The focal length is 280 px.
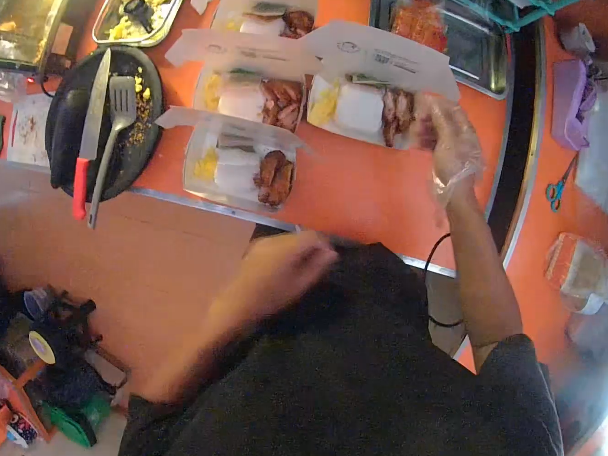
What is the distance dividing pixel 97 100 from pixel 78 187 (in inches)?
7.35

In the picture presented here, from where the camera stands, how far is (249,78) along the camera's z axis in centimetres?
44.0

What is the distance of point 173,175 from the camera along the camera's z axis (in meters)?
0.49

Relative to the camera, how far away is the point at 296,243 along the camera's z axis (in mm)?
304

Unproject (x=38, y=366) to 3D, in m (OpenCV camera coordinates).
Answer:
(-1.939, 1.009, 1.168)

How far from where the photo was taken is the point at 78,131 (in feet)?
1.36

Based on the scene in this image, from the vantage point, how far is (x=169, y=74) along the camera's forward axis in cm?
45.8

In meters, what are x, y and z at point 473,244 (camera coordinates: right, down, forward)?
(0.218, 0.017, 0.310)

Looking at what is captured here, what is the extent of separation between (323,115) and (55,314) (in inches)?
89.84

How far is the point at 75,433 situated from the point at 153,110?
8.864 ft

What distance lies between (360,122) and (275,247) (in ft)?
0.98

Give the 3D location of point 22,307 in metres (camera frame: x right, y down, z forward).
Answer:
(-2.458, 0.662, 1.449)

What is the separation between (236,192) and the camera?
19.20 inches

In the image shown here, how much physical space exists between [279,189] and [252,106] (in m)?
0.16

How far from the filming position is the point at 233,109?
452 mm

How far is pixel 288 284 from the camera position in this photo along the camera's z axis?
29.6cm

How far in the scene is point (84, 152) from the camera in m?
0.43
